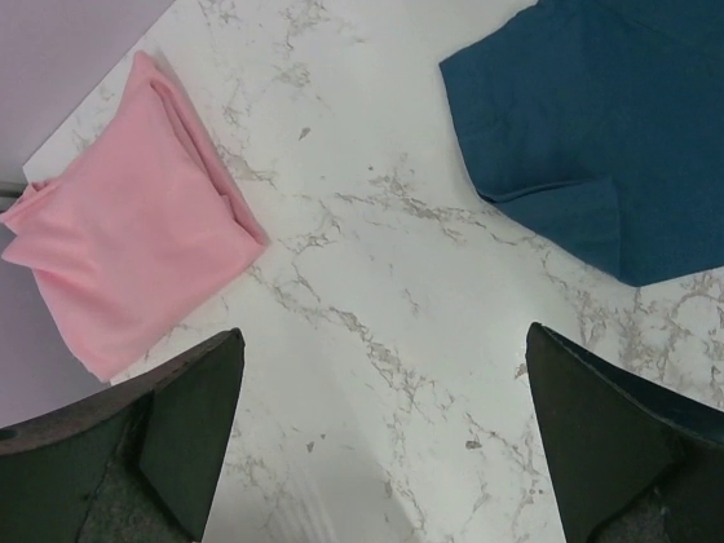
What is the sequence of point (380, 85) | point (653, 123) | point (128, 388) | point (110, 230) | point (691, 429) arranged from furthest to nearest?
point (110, 230)
point (380, 85)
point (653, 123)
point (128, 388)
point (691, 429)

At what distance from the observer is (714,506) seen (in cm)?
6.1

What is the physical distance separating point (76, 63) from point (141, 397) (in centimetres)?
45.3

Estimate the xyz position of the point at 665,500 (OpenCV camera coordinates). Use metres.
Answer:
(0.045, 0.034, 0.072)

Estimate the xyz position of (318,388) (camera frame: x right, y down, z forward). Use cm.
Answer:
(-3.2, 8.7, 37.9)

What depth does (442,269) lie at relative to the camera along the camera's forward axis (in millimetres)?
334

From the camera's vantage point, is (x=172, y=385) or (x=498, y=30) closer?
(x=172, y=385)

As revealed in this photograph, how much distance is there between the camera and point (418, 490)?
346 mm

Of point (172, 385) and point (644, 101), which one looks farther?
point (644, 101)

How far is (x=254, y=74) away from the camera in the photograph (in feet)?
1.307

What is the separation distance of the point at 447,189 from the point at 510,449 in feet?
0.565

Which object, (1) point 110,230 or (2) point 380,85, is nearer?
(2) point 380,85

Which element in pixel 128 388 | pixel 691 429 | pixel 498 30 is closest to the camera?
pixel 691 429

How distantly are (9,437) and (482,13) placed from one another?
1.094 ft

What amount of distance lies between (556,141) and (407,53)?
11.8cm

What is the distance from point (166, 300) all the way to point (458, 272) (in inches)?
9.34

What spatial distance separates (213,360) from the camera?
0.412 ft

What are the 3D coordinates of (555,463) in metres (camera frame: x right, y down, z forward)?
(0.047, 0.047, 0.121)

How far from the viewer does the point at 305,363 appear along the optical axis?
38.4 centimetres

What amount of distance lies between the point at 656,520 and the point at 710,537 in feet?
0.042

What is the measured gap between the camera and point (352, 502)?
1.211 ft

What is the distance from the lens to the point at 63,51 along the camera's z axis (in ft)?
1.408

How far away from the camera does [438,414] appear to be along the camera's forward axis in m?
0.338
